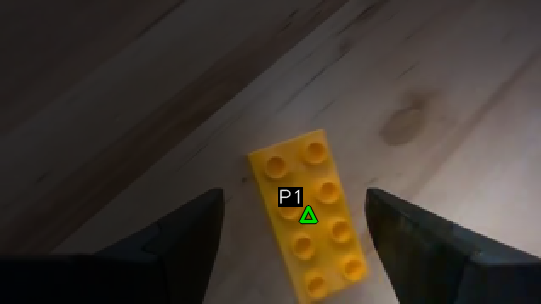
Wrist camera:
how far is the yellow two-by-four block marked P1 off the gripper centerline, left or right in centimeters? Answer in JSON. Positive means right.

{"right_cm": 0.4}

